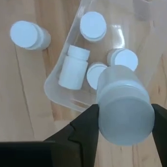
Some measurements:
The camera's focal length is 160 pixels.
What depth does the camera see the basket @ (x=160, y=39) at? 28.5 cm or so.
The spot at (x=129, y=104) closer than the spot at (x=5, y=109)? yep
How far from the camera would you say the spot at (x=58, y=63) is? 26.9 cm, roughly.
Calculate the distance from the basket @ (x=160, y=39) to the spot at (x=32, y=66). Just about 24.8 cm.
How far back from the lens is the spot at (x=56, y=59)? Around 30.3 cm.
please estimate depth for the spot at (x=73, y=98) Looks like 31.6 cm.
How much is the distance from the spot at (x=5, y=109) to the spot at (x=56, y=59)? Straight line: 13.8 cm.
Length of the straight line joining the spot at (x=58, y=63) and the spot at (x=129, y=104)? roughly 19.7 cm
